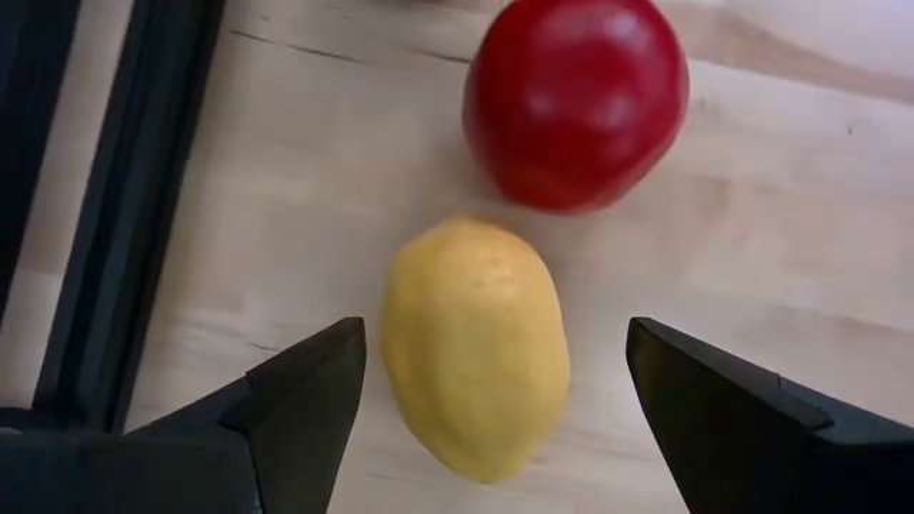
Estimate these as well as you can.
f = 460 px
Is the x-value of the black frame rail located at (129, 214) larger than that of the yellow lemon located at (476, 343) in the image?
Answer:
no
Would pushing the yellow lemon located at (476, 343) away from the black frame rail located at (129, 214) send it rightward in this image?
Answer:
yes
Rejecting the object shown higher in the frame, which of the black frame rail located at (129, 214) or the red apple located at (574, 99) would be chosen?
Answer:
the black frame rail
